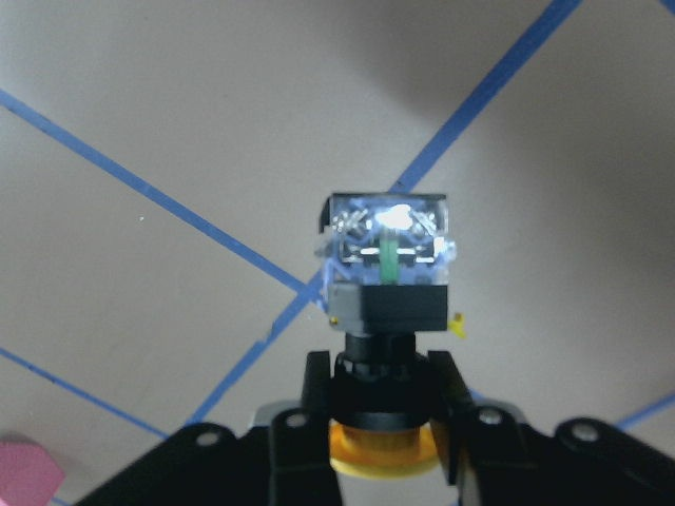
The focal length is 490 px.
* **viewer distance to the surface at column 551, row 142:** 242 mm.
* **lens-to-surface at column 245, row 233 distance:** 304 mm.
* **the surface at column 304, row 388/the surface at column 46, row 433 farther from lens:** The surface at column 46, row 433.
